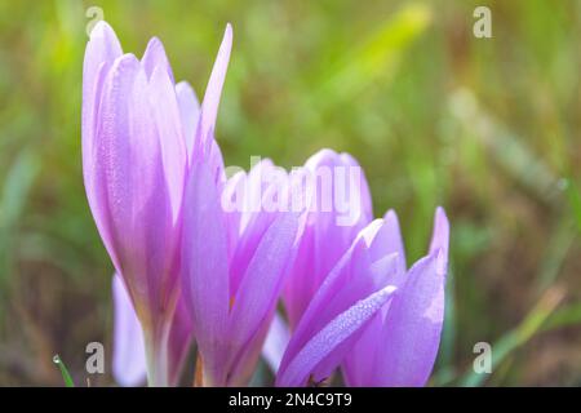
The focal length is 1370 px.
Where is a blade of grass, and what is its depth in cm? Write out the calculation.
Position in the image: (517, 336)
Edge pixels: (466, 386), (562, 291)
Size in pixels = sqrt((562 - 466)**2 + (386 - 291)**2) = 135 px
Real size ~ 3.3 cm
Depth = focal length * real size / size in pixels = 1370 * 3.3 / 135 = 33.5 cm
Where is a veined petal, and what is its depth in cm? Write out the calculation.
Position in the image: (133, 181)
Edge pixels: (120, 57), (141, 315)
Size in pixels = sqrt((141 - 120)**2 + (315 - 57)**2) = 259 px
Real size ~ 4.8 cm
Depth = focal length * real size / size in pixels = 1370 * 4.8 / 259 = 25.4 cm
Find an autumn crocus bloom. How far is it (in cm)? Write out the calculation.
Position in the image: (145, 172)
Edge pixels: (103, 22), (155, 383)
Size in pixels = sqrt((155 - 103)**2 + (383 - 22)**2) = 365 px
Real size ~ 6.9 cm
Depth = focal length * real size / size in pixels = 1370 * 6.9 / 365 = 25.9 cm
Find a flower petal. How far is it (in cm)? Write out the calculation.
Position in the image: (92, 101)
Edge pixels: (97, 23), (112, 258)
Size in pixels = sqrt((112 - 97)**2 + (258 - 23)**2) = 235 px
Real size ~ 4.5 cm
Depth = focal length * real size / size in pixels = 1370 * 4.5 / 235 = 26.2 cm
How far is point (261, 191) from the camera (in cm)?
27.1
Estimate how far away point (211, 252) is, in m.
0.254
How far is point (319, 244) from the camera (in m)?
0.276
